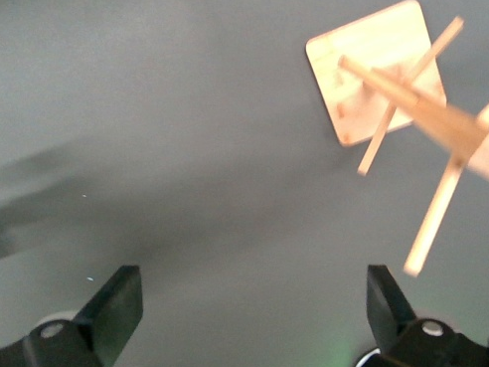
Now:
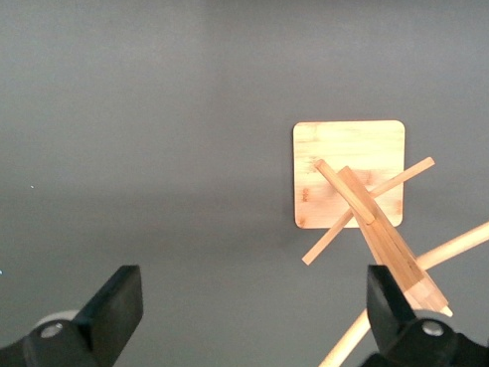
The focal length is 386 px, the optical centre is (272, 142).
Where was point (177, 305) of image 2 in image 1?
[256, 256]
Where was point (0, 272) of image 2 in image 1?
[90, 279]
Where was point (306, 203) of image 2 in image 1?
[344, 118]
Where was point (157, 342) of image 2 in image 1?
[251, 294]
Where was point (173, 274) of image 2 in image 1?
[241, 229]
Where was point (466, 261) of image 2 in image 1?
out of view
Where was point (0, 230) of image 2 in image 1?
[73, 243]
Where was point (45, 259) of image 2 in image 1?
[122, 255]
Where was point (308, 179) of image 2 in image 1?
[338, 94]
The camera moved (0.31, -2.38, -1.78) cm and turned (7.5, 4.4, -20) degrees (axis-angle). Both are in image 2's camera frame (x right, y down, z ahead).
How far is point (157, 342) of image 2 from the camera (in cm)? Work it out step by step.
Same point in image 1: (251, 294)
Lens distortion: small
Corrected for the turn = (251, 294) rotated by (-7.5, -4.4, 20) degrees = (156, 334)
Parallax in y = 334 − 342 = -8 px, too small to triangulate
Depth ≈ 63.0 cm
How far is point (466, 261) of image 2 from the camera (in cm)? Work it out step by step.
Same point in image 1: out of view, so can't triangulate
Depth ≈ 59.8 cm
